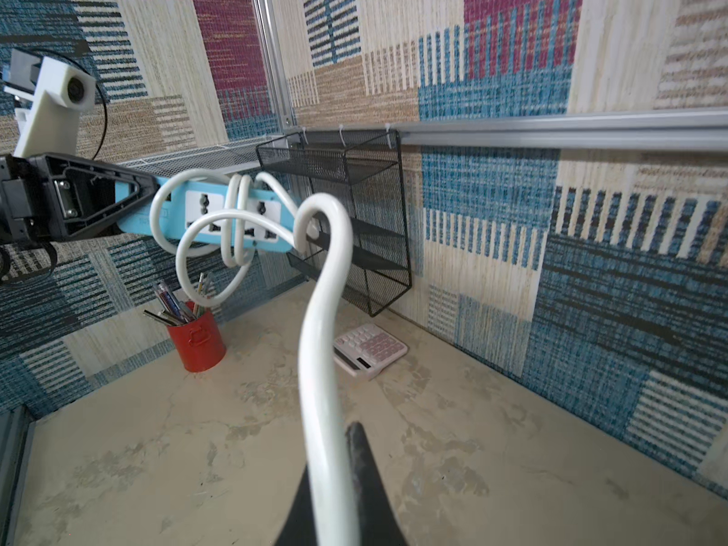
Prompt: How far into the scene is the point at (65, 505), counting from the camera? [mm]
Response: 425

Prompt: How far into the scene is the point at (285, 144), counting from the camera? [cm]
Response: 73.4

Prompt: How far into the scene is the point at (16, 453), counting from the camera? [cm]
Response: 50.5

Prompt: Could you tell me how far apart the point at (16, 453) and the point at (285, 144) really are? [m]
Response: 0.771

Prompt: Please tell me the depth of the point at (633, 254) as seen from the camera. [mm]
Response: 389

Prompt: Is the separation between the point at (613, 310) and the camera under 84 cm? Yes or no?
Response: Yes.

